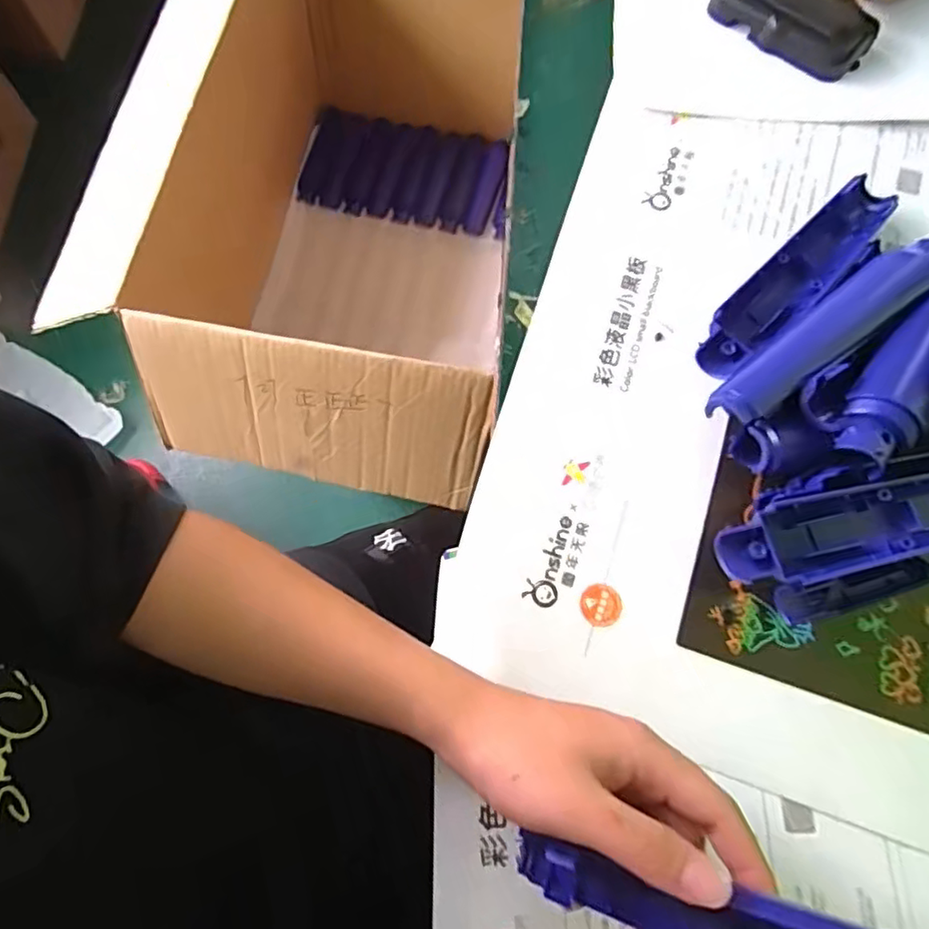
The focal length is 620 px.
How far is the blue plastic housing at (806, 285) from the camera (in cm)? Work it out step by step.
Opposite edges: (707, 374), (895, 195)
Physical span ~ 15.9 cm
Span in the image = sqrt((895 - 707)**2 + (374 - 195)**2) = 260 px
Depth = focal length * physical span / span in the image = 620 * 15.9 / 260 = 37.9 cm
